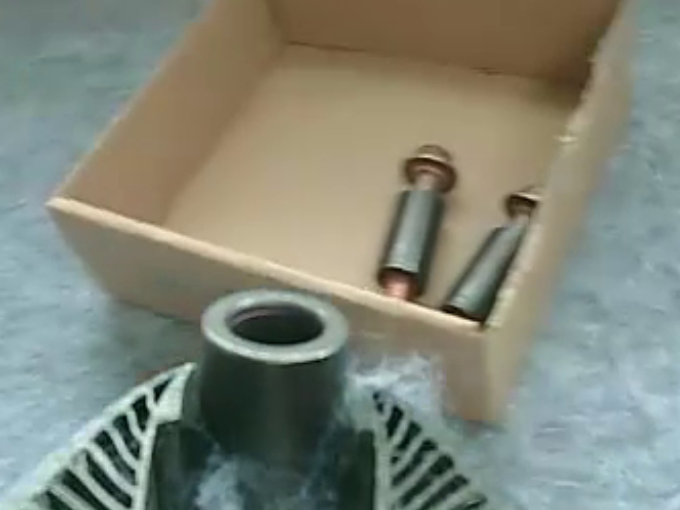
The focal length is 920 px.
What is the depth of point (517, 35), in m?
0.355
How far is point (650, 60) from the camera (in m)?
0.363
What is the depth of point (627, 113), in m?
0.348
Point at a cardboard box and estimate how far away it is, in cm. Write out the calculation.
Pixel: (246, 173)
Edges: (162, 65), (582, 209)
Span in the image = sqrt((582 - 162)**2 + (209 - 65)**2) = 444 px
True span ~ 16.3 cm
Depth = focal length * true span / span in the image = 920 * 16.3 / 444 = 33.8 cm
